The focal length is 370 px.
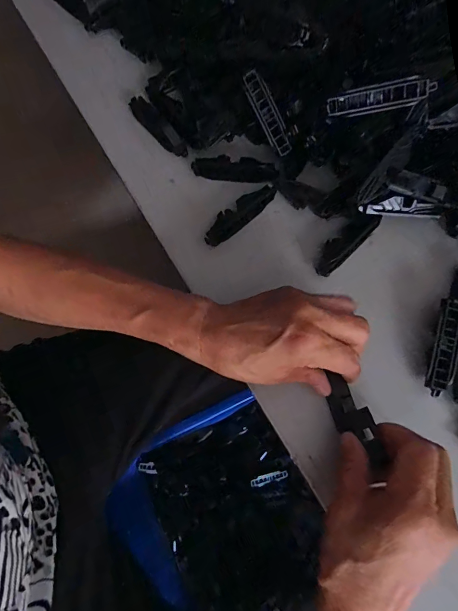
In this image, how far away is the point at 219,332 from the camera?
268mm

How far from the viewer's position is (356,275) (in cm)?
34.0

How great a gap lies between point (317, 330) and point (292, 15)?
0.284 metres

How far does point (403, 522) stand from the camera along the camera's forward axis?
204mm

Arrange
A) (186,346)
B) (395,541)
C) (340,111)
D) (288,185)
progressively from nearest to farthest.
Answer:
(395,541), (186,346), (340,111), (288,185)

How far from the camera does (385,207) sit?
328 millimetres

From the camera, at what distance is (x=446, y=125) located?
0.309m

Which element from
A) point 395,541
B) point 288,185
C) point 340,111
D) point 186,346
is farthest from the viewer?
point 288,185

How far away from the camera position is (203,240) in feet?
1.106

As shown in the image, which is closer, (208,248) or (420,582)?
(420,582)

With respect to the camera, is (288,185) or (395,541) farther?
(288,185)

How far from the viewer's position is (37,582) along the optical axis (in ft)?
1.008

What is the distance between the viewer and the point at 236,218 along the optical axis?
0.336 metres

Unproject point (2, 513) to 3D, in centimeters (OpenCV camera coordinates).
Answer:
(-14.4, 13.2, 23.8)

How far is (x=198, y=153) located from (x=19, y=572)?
354 mm

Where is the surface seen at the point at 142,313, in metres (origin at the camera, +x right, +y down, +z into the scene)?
(-0.065, 0.006, 0.279)

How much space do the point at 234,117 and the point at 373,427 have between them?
0.948 feet

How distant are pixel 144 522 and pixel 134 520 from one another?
0.062 feet

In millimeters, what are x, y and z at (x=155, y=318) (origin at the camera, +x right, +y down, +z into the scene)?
(-55, 10, 278)

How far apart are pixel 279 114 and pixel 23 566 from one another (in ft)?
1.297

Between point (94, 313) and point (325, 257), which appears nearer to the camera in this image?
point (94, 313)

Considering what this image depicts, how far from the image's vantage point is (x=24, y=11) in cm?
42.6

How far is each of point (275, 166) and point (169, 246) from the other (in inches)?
4.97
